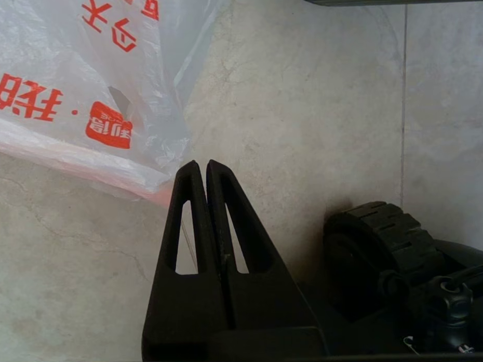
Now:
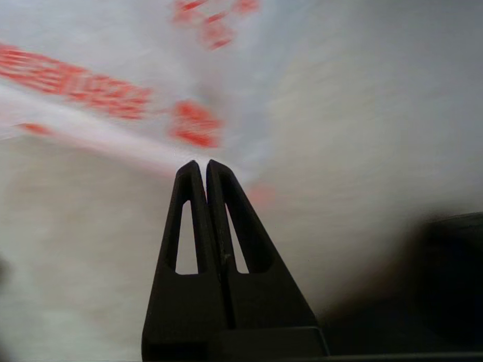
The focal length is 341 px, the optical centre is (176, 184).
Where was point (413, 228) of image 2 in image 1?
[318, 219]
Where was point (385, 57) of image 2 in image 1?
[287, 66]
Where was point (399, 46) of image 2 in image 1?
[299, 56]
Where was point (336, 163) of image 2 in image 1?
[249, 163]
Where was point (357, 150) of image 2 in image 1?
[267, 150]
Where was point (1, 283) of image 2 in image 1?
out of view
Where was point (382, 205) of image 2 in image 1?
[291, 200]
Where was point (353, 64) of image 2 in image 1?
[260, 71]
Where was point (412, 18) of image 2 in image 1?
[307, 32]
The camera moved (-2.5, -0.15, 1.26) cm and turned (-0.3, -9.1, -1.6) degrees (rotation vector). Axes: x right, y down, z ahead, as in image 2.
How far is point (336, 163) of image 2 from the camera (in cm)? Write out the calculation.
In image 1: (249, 163)
Lens distortion: small
Corrected for the turn = (249, 163) rotated by (0.3, 9.1, 1.6) degrees = (309, 163)
Parallax in x = 309 - 336 = -27 px
Pixels from centre = 309 - 176 = 133 px
Depth = (focal length · move right - pixels from centre · move ahead) / parallax = (341 · (-2.5) - 133 · 1.26) / (-27) = (-852.5 - 167.58) / (-27) = -1020.08 / (-27) = 37.8 cm
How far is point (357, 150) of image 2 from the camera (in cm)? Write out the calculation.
In image 1: (267, 150)
Lens distortion: small
Corrected for the turn = (267, 150) rotated by (0.3, 9.1, 1.6) degrees = (329, 150)
Parallax in x = 329 - 357 = -28 px
Pixels from centre = 329 - 176 = 153 px
Depth = (focal length · move right - pixels from centre · move ahead) / parallax = (341 · (-2.5) - 153 · 1.26) / (-28) = (-852.5 - 192.78) / (-28) = -1045.28 / (-28) = 37.3 cm
